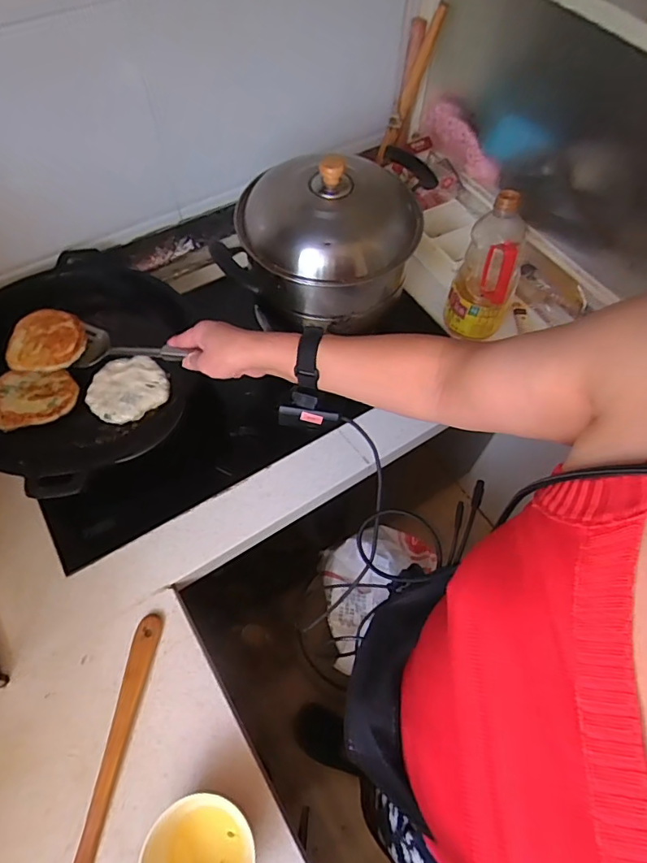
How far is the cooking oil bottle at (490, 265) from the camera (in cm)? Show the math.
Endpoints: (516, 191), (466, 339)
Physical size ≈ 25.1 cm
Apparent size = sqrt((516 - 466)^2 + (339 - 191)^2) = 156 px
Focal length ≈ 490 px
Depth = focal length * physical size / apparent size = 490 * 25.1 / 156 = 78.8 cm
